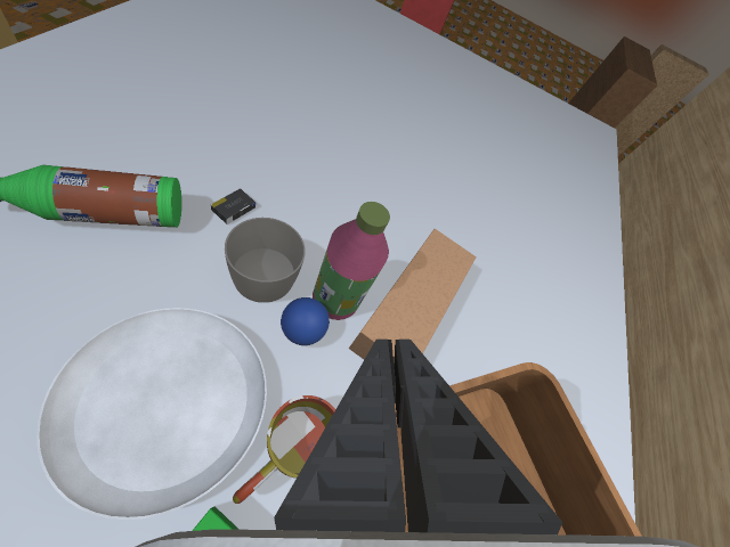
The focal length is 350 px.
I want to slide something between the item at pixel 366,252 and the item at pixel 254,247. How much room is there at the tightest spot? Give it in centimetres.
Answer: 2.2
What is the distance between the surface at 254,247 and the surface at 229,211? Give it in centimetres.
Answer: 6.6
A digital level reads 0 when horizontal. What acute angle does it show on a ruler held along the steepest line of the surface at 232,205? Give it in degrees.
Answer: 0
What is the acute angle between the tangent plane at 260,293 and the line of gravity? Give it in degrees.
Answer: 6
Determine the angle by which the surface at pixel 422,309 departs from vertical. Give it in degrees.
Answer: 90
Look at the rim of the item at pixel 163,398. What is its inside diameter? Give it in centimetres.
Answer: 18.9
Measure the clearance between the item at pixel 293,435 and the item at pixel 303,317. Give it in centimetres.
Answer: 6.4
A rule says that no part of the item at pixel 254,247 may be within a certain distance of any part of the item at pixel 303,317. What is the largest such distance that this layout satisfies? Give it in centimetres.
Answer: 1.8
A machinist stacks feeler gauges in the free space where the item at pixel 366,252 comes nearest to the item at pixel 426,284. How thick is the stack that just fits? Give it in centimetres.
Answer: 2.0
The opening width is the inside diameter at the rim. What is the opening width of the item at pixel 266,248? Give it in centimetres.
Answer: 8.6
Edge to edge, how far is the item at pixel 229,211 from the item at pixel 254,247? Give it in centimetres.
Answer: 5.3
